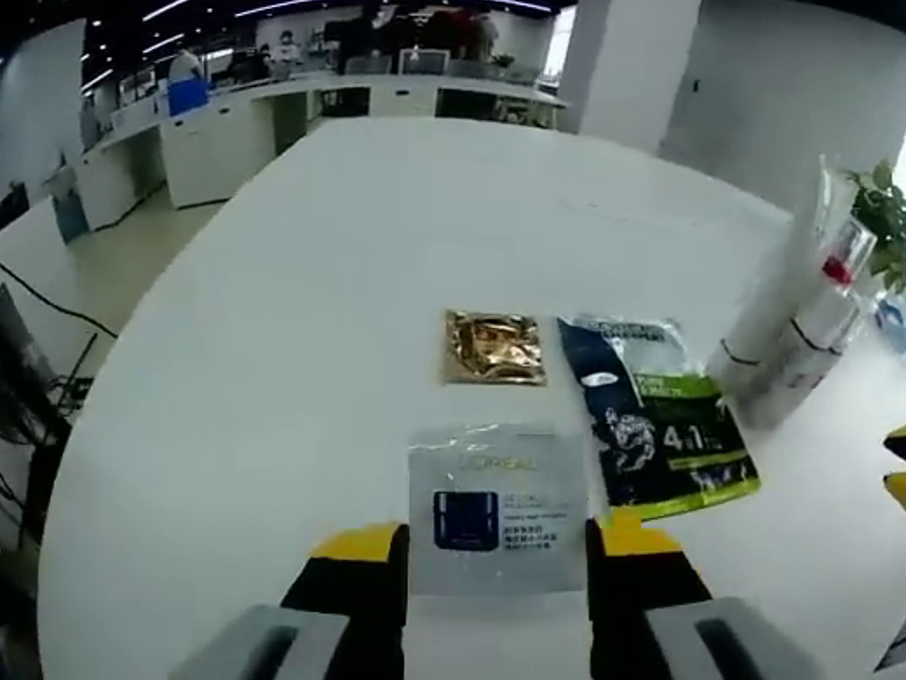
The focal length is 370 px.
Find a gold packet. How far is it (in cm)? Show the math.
Location: (493, 346)
Opposite edges: (445, 346), (541, 350)
Span in pixels = √((541 - 445)² + (350 - 346)²) = 96 px
Actual span ≈ 6.3 cm
Distance from the camera = focal length × actual span / span in pixels = 370 × 6.3 / 96 = 24.3 cm
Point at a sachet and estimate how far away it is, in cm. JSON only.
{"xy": [495, 508], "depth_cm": 10.9}
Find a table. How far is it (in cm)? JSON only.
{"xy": [265, 351], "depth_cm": 20.7}
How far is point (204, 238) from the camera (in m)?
0.295
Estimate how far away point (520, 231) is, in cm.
36.6
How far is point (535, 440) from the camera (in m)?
0.121
